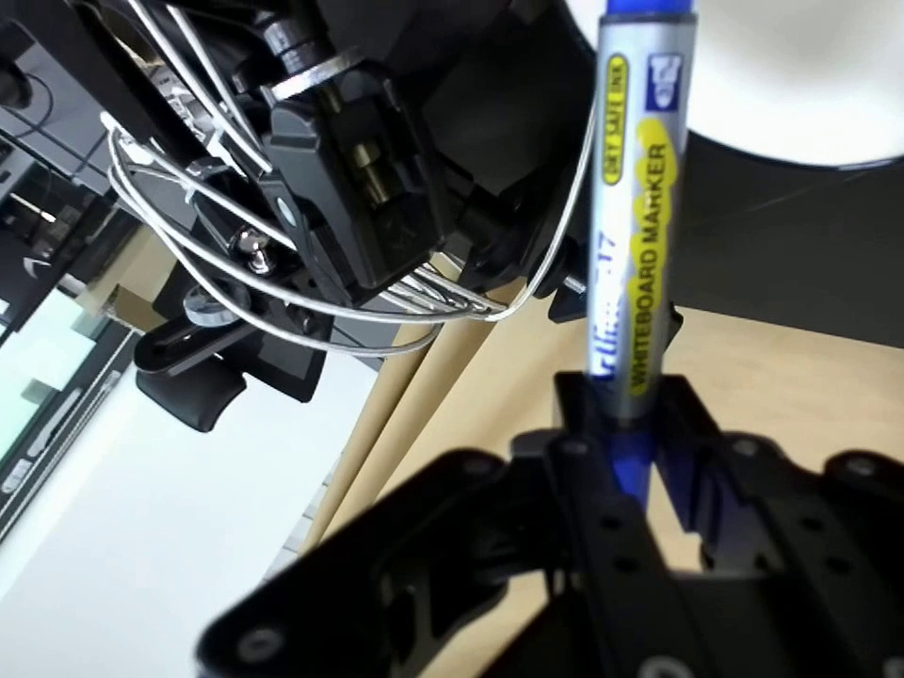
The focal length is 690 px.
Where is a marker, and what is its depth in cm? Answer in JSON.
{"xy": [645, 36], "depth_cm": 11.9}
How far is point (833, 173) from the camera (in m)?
0.30
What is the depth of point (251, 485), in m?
3.09
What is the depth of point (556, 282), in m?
0.42
